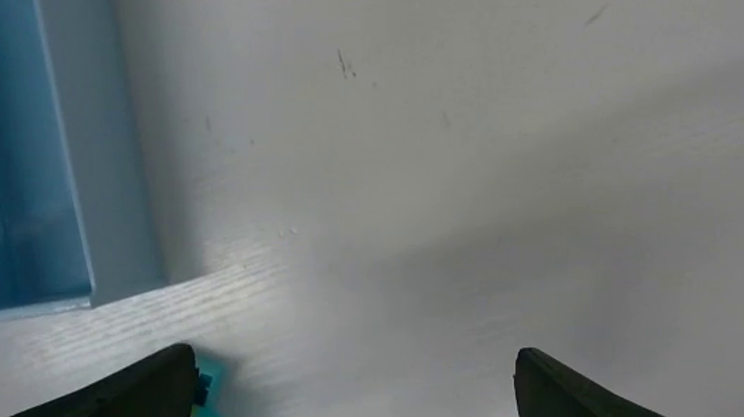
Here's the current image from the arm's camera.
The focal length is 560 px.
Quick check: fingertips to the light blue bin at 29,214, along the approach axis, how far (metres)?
0.116 m.

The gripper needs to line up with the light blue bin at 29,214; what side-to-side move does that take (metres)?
0.161 m to the left.

